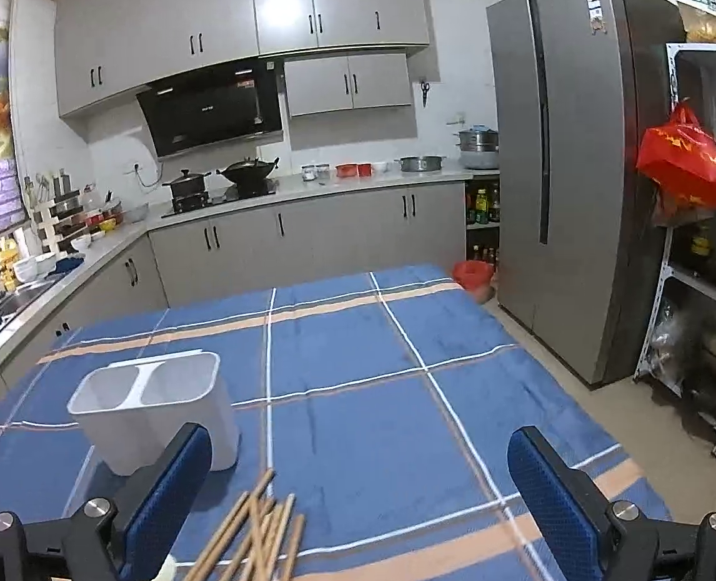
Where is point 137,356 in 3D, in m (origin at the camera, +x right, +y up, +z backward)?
(-0.348, -0.099, -0.529)

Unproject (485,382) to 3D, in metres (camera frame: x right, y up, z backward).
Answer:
(0.142, -0.100, -0.401)

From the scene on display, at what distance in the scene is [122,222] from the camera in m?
2.26

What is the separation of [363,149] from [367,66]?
2.088 ft

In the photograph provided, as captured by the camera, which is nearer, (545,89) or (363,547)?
(363,547)

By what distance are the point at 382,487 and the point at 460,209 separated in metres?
2.29

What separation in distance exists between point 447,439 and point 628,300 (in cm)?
139.0

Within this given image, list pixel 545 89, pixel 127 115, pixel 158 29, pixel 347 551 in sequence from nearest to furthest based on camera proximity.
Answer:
1. pixel 347 551
2. pixel 545 89
3. pixel 158 29
4. pixel 127 115

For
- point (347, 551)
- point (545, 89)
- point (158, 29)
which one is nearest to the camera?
point (347, 551)

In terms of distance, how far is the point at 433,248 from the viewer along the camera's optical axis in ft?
8.00

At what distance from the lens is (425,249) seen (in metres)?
2.43

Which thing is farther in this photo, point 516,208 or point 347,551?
point 516,208

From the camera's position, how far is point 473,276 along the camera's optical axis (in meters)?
2.28

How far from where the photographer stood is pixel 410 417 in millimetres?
366

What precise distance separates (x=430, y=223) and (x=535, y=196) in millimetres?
828

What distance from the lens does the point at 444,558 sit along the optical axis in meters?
0.22

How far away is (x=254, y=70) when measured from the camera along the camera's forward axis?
6.731 ft

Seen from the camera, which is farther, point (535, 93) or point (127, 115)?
point (127, 115)

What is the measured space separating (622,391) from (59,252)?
2.89 metres

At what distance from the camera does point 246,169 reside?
7.269ft

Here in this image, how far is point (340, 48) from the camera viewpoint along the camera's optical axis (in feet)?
6.69

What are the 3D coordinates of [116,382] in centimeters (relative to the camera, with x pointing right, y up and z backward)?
(-24.8, -9.0, -33.0)

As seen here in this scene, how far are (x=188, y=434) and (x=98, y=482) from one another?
0.33 metres
